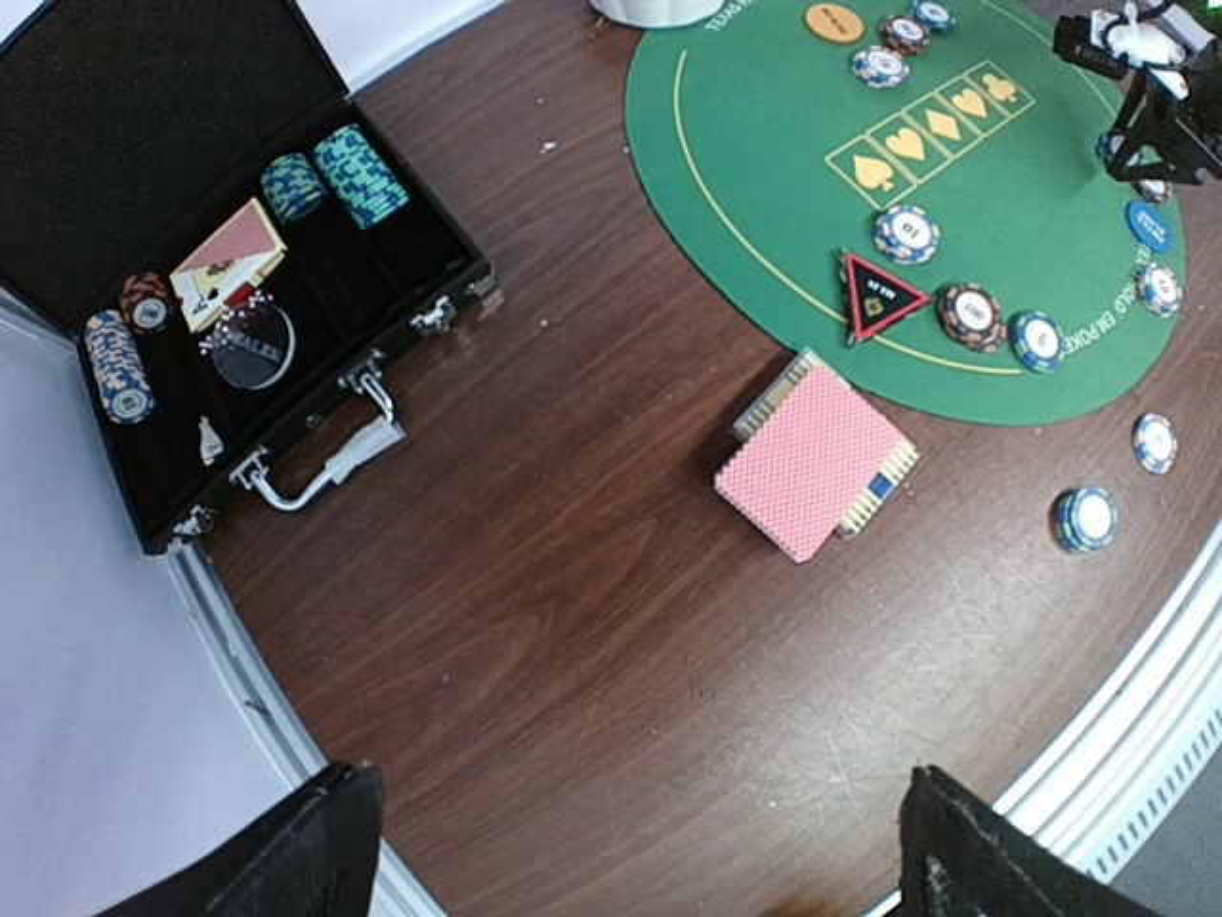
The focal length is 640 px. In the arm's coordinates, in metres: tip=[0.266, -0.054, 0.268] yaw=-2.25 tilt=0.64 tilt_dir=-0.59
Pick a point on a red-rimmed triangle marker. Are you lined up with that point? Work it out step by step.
Red-rimmed triangle marker: at (881, 297)
Spot straight below the gripper: (663, 670)
Gap right in the image ≈ 0.138 m
Gap up in the image ≈ 0.219 m
Image right, in the arm's axes = (cos(yaw), sin(yaw)) = (cos(-2.25), sin(-2.25)) = (-0.628, -0.778)
Image up, in the arm's axes = (-sin(yaw), cos(yaw)) = (0.778, -0.628)
Move = gap right · image right + gap up · image up = 0.138 · (-0.628, -0.778) + 0.219 · (0.778, -0.628) = (0.084, -0.245) m
Target = tip + move = (0.266, -0.054) + (0.084, -0.245) = (0.350, -0.299) m
Distance to move = √(0.084² + (-0.245)²) = 0.259 m
Lined up (within 0.02 m)? 0.259 ≥ 0.02, so no
